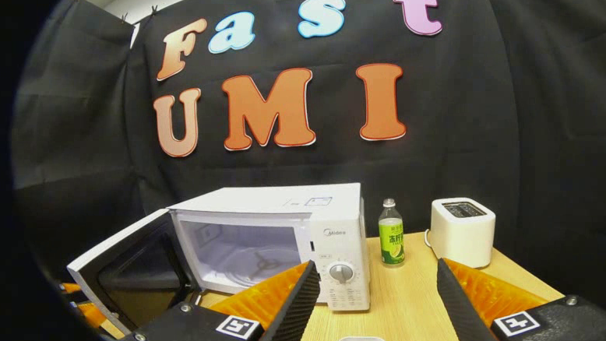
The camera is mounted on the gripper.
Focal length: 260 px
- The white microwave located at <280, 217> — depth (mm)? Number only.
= 437
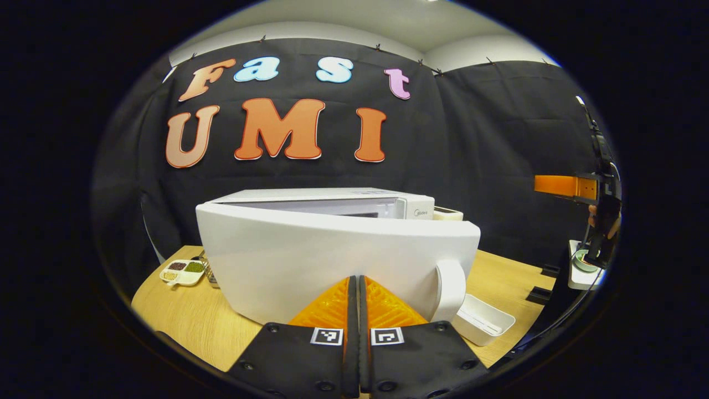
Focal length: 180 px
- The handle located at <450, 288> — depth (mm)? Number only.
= 110
